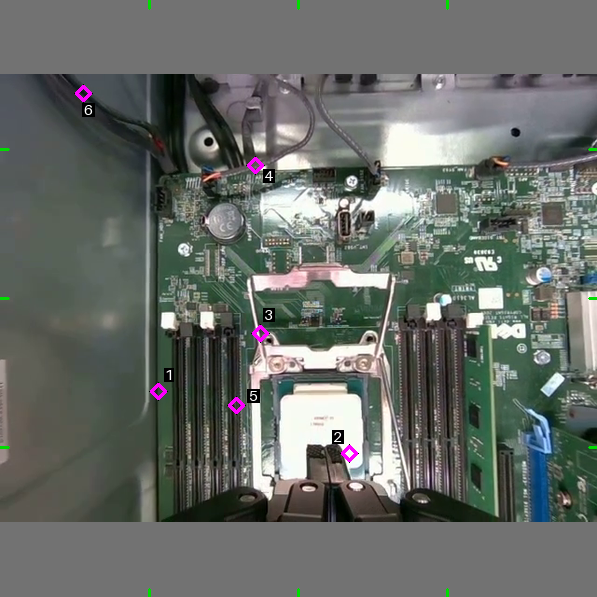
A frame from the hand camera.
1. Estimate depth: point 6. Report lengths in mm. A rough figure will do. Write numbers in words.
one hundred thirty-four millimetres
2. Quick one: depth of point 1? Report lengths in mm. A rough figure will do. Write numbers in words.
two hundred four millimetres
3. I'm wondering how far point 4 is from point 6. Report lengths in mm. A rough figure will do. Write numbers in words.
seventy-eight millimetres
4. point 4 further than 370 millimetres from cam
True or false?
false
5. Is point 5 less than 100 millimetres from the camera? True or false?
false
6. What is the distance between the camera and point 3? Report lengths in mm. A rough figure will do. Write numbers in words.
one hundred eighty-eight millimetres
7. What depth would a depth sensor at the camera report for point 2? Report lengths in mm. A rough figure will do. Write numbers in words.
one hundred eighty-nine millimetres
